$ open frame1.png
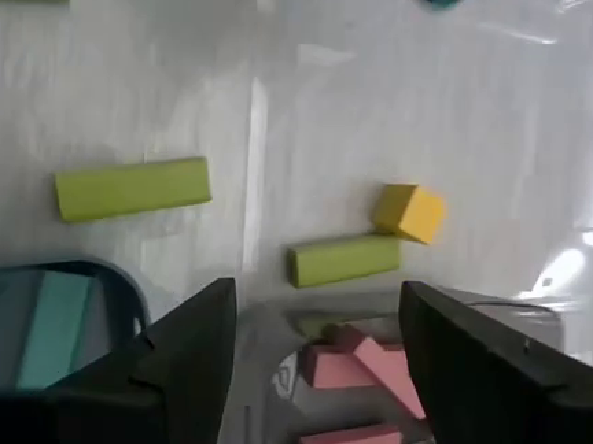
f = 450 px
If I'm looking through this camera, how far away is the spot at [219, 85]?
25.4 centimetres
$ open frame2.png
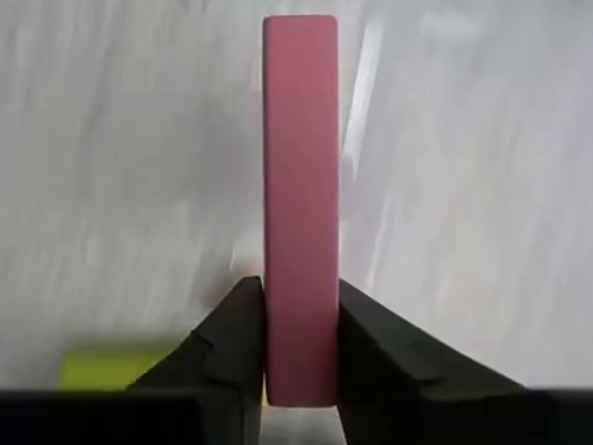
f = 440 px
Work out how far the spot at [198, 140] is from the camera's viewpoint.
18.4 centimetres
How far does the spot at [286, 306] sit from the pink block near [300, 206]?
1.9 centimetres
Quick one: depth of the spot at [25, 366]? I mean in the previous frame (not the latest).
21.7 centimetres
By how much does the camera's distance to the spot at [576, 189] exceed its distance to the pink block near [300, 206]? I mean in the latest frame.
13.0 centimetres
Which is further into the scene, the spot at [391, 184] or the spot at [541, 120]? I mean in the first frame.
The spot at [541, 120]
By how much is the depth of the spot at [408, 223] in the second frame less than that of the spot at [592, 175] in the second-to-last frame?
19.7 centimetres
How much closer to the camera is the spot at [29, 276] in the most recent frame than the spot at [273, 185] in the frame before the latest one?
9.1 centimetres
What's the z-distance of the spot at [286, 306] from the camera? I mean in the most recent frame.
8.5 centimetres
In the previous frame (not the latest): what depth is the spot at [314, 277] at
27.7 centimetres
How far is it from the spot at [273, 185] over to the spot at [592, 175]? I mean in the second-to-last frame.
30.5 centimetres
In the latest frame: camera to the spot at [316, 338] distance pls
8.6 centimetres
